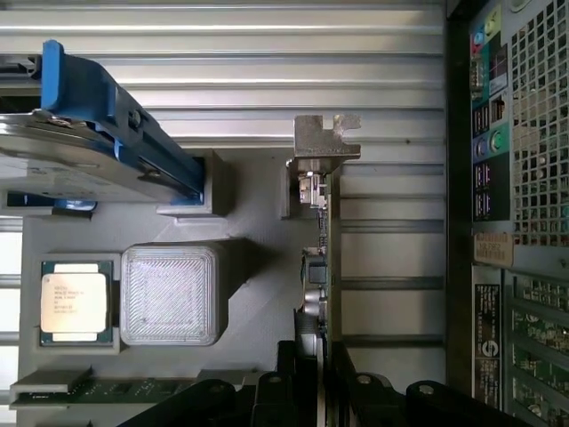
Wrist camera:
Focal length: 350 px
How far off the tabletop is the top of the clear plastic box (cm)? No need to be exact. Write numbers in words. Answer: Fourteen centimetres.
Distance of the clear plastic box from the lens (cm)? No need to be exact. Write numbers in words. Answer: Ten centimetres.
